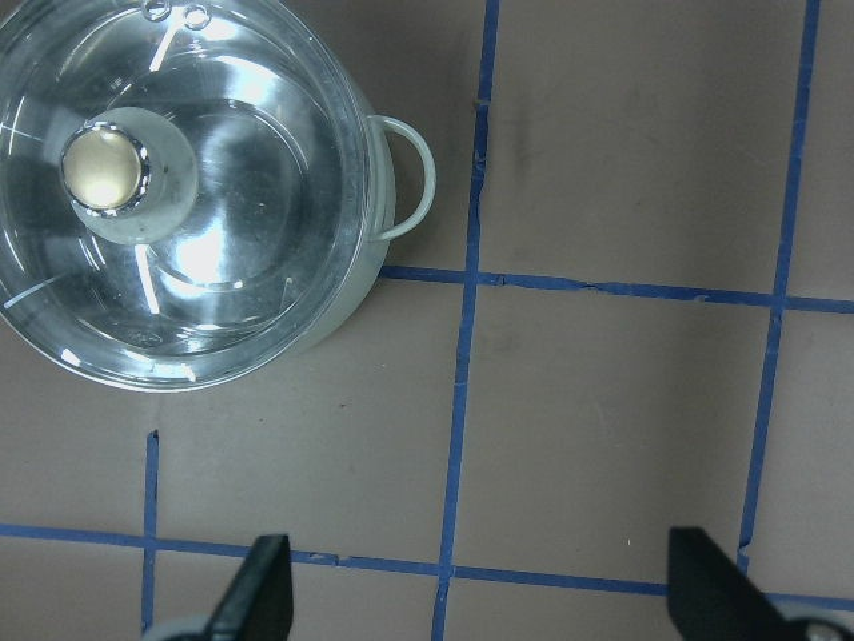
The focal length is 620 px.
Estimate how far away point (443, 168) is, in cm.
47.2
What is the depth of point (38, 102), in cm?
36.8
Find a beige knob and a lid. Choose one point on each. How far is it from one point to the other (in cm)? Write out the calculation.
Beige knob: pixel (102, 163), depth ≈ 28.9 cm
Lid: pixel (184, 186), depth ≈ 31.5 cm
Offset in the image plane ≈ 2.9 cm
Depth offset = 31.5 − 28.9 = 2.6 cm
Total distance = √(offset in the image plane² + depth offset²) = √(2.9² + 2.6²) = 3.9 cm
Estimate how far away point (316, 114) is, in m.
0.393
